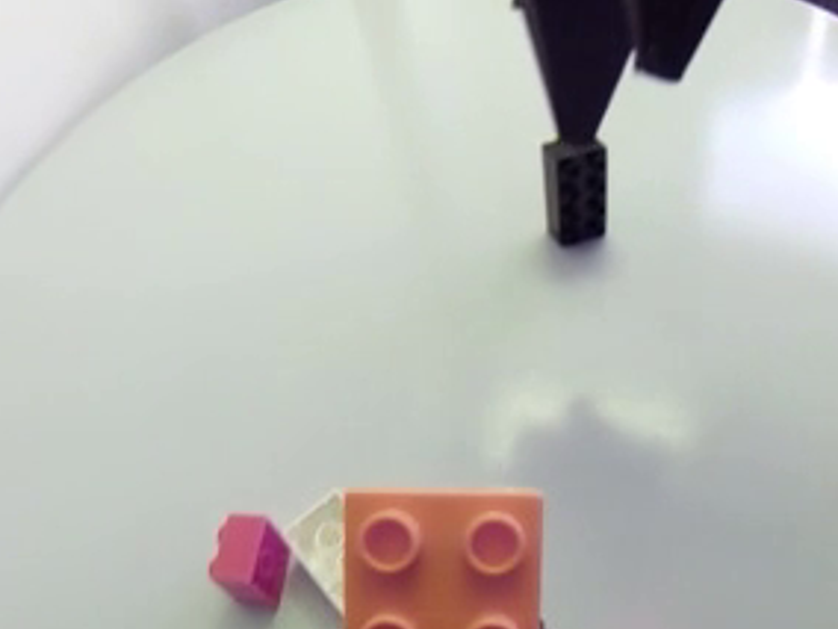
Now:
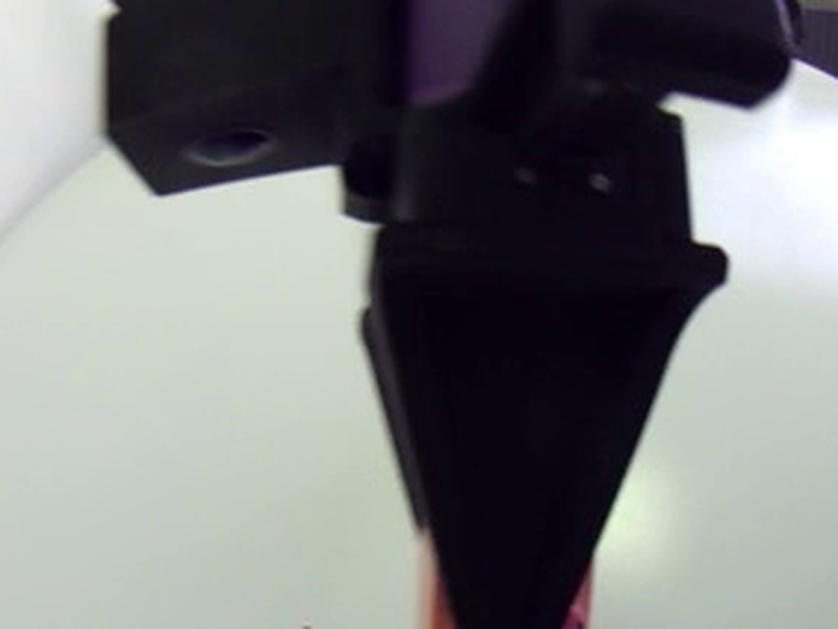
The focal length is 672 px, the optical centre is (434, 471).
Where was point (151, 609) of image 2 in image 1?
[246, 421]
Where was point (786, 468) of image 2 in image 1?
[823, 322]
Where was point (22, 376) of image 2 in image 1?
[101, 240]
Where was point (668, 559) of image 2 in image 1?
[726, 383]
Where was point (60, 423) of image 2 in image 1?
[145, 275]
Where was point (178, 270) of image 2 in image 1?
[260, 149]
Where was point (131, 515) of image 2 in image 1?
[223, 344]
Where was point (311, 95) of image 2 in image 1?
out of view
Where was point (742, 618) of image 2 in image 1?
[791, 434]
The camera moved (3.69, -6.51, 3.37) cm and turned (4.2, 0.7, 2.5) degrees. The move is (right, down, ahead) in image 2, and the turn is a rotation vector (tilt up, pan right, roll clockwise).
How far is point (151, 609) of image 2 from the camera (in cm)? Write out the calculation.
Match in image 1: (246, 421)
Lens distortion: too large to triangulate
Depth by eye ≈ 30.7 cm
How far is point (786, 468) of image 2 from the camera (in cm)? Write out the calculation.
Match in image 1: (823, 322)
Lens distortion: too large to triangulate
Depth by eye ≈ 28.8 cm
